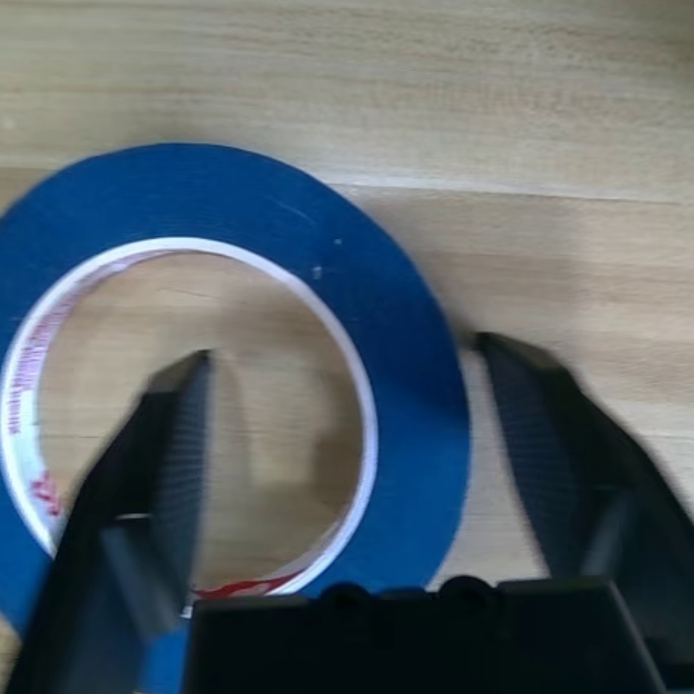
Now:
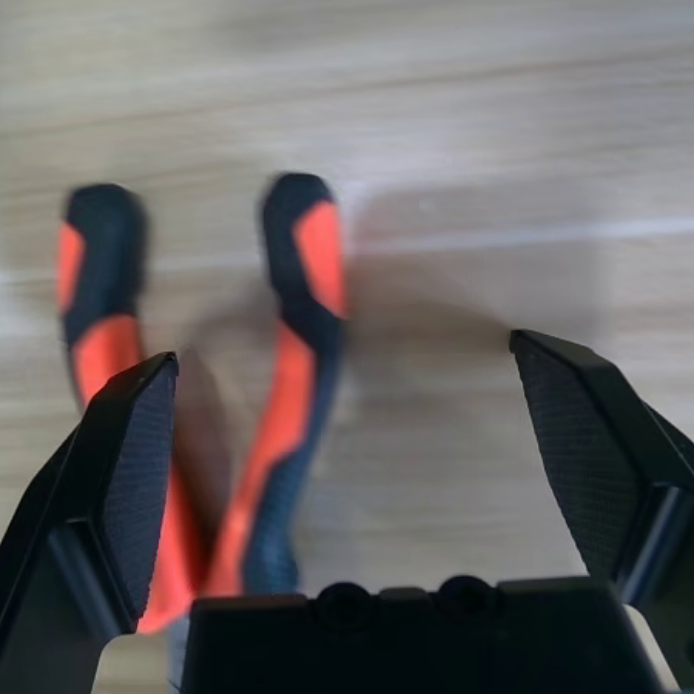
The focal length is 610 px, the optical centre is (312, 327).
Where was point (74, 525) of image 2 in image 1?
on the gripper
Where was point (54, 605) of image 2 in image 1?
on the gripper
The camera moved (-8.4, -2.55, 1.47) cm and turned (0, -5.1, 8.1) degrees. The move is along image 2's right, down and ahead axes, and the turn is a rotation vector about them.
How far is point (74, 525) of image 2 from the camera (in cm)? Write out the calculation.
Same point in image 1: it moves with the camera, so can't triangulate
Depth by eye ≈ 7.7 cm
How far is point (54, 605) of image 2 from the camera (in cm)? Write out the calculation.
Same point in image 1: it moves with the camera, so can't triangulate
Depth by eye ≈ 7.5 cm
